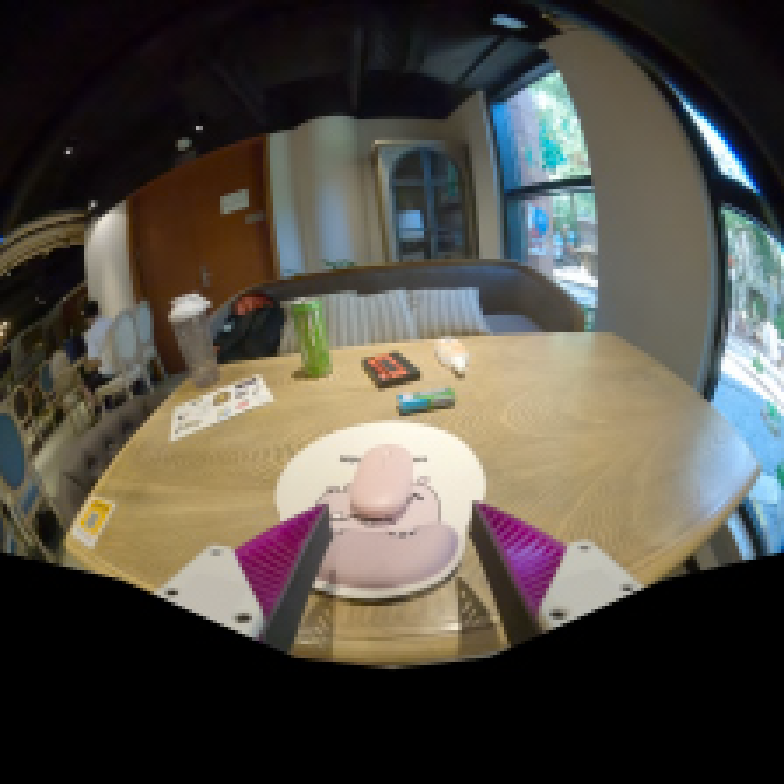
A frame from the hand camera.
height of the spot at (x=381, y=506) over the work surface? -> About 2 centimetres
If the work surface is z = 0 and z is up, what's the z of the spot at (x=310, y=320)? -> About 11 centimetres
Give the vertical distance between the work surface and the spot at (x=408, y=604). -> About 0 centimetres
